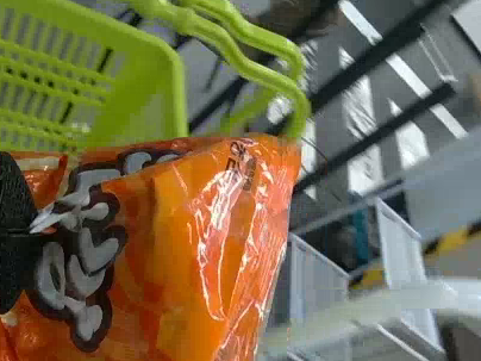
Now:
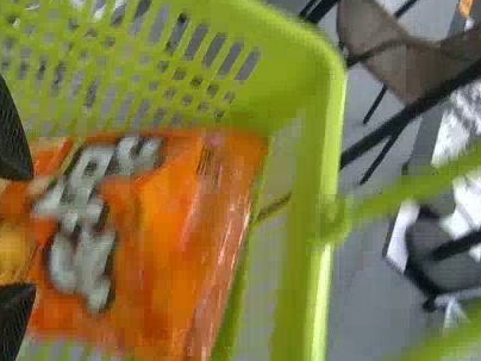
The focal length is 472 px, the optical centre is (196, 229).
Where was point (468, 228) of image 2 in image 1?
[303, 173]
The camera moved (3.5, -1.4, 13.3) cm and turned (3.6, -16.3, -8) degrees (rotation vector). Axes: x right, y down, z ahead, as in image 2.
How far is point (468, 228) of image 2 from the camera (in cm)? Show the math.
Same point in image 1: (303, 173)
Lens distortion: small
Corrected for the turn = (303, 173) rotated by (-3.6, 16.3, 8) degrees = (463, 225)
Disparity in x = 463 − 468 = -5 px, too small to triangulate
Depth ≈ 219.0 cm
